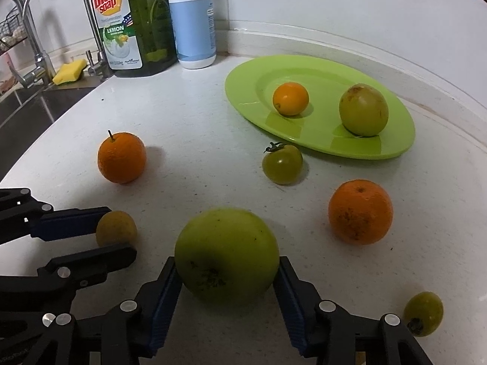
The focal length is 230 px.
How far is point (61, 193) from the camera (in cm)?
17.5
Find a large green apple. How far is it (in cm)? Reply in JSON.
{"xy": [227, 249], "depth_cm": 9.1}
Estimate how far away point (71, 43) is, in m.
0.42
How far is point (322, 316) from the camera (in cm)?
7.0
